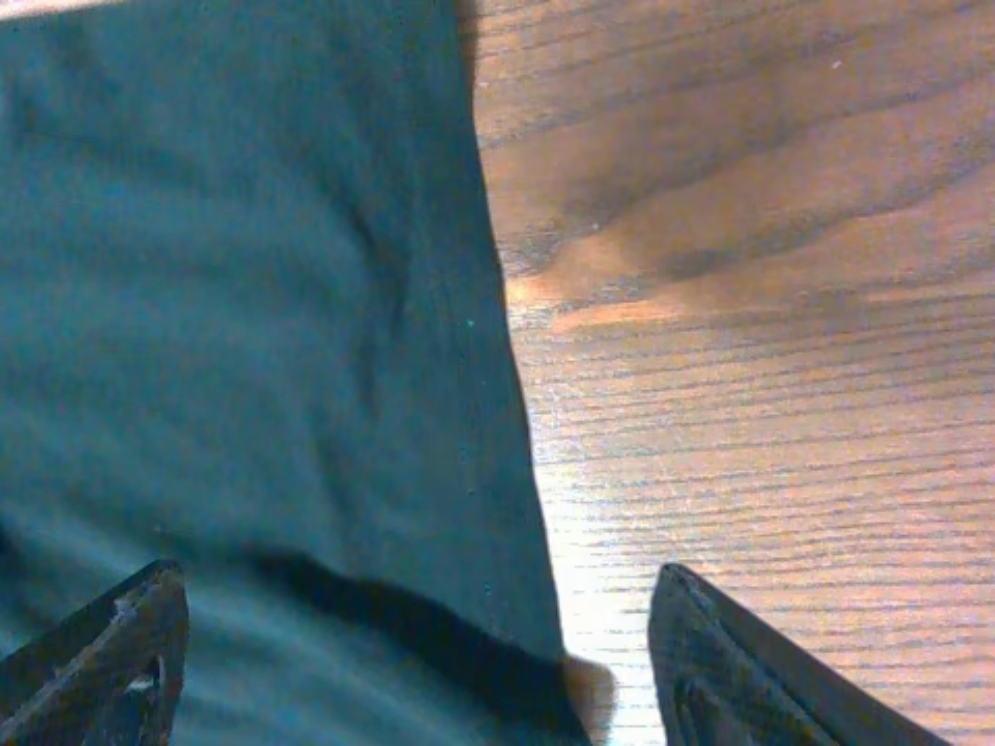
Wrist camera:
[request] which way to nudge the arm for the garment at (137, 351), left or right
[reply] left
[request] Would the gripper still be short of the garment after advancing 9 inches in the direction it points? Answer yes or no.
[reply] no
